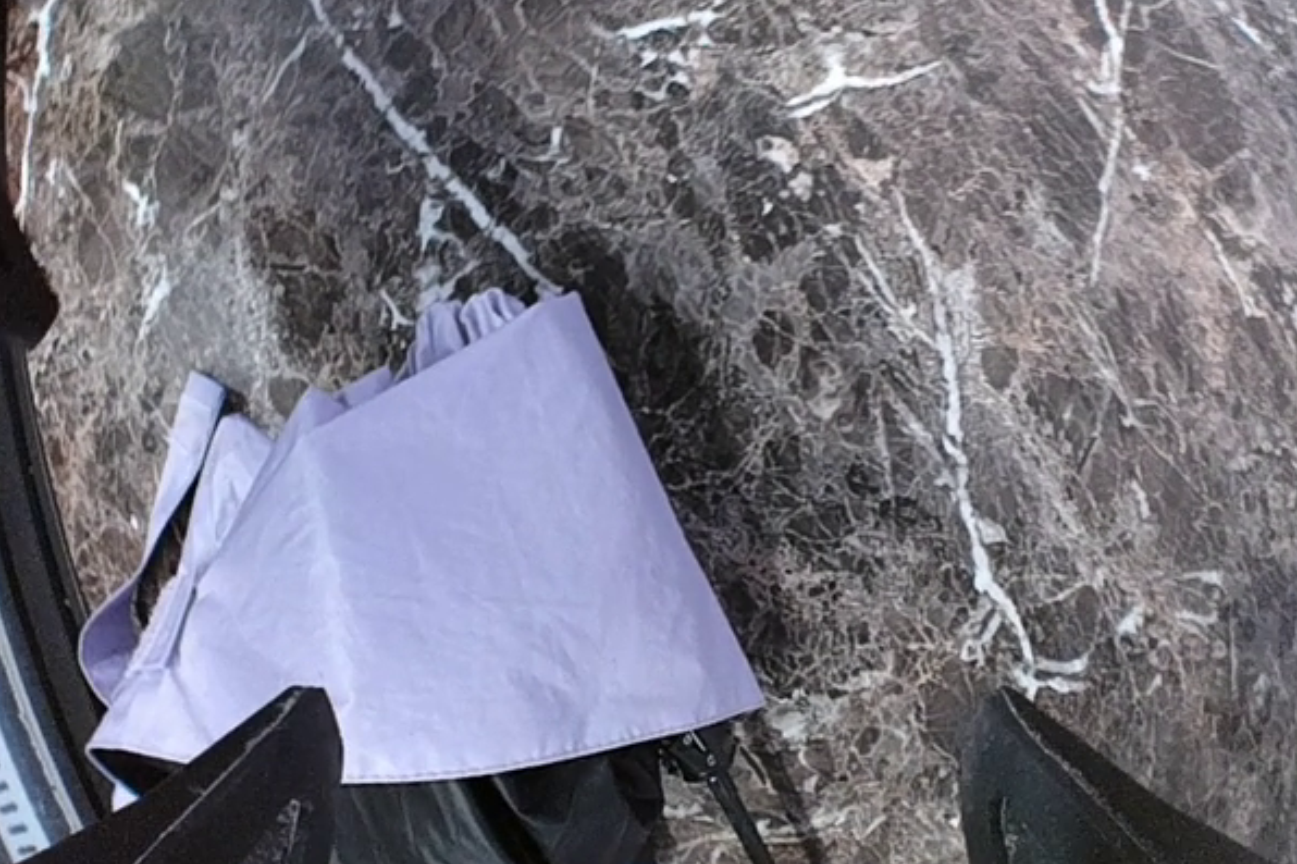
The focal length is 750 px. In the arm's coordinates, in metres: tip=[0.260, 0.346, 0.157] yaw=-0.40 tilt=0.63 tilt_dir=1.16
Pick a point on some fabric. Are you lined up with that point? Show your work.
Fabric: pixel (453, 551)
Spot straight below the gripper: (650, 639)
Gap right in the image: about -0.044 m
Gap up in the image: about 0.023 m
Image right, in the arm's axes = (cos(yaw), sin(yaw)) = (cos(-0.40), sin(-0.40)) = (0.921, -0.389)
Image up, in the arm's axes = (-sin(yaw), cos(yaw)) = (0.389, 0.921)
Move = gap right * image right + gap up * image up = -0.044 * (0.921, -0.389) + 0.023 * (0.389, 0.921) = (-0.032, 0.038) m
Goal = tip + move = (0.260, 0.346) + (-0.032, 0.038) = (0.228, 0.384) m
Distance to move = sqrt((-0.032)^2 + 0.038^2) = 0.050 m
Lined up (within 0.02 m)? 0.050 >= 0.02, so no
